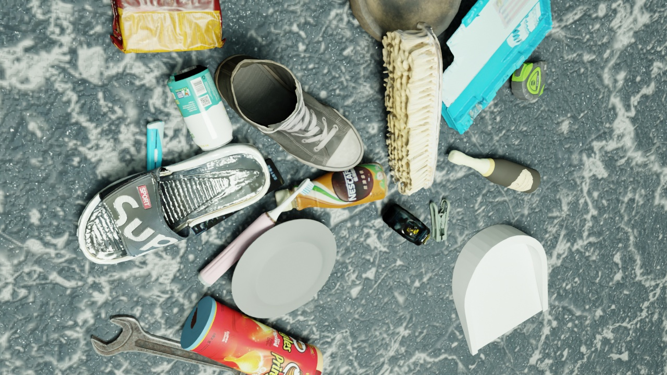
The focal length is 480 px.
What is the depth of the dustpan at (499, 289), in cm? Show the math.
Edges: (495, 224), (494, 340)
True size parallel to the image plane: about 22.1 cm
Apparent size = sqrt((495 - 494)^2 + (340 - 224)^2) = 116 px
Distance from the camera = focal length * true size / apparent size = 480 * 22.1 / 116 = 91.4 cm
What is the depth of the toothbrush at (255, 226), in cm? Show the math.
Edges: (201, 283), (309, 179)
True size parallel to the image plane: about 21.7 cm
Apparent size = sqrt((309 - 201)^2 + (283 - 179)^2) = 150 px
Distance from the camera = focal length * true size / apparent size = 480 * 21.7 / 150 = 69.4 cm
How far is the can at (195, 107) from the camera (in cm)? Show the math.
Edges: (183, 69), (219, 147)
True size parallel to the image plane: about 11.1 cm
Apparent size = sqrt((219 - 183)^2 + (147 - 69)^2) = 86 px
Distance from the camera = focal length * true size / apparent size = 480 * 11.1 / 86 = 62.0 cm
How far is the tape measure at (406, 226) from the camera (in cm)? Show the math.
Edges: (384, 208), (427, 240)
True size parallel to the image plane: about 8.7 cm
Apparent size = sqrt((427 - 384)^2 + (240 - 208)^2) = 54 px
Distance from the camera = focal length * true size / apparent size = 480 * 8.7 / 54 = 77.3 cm
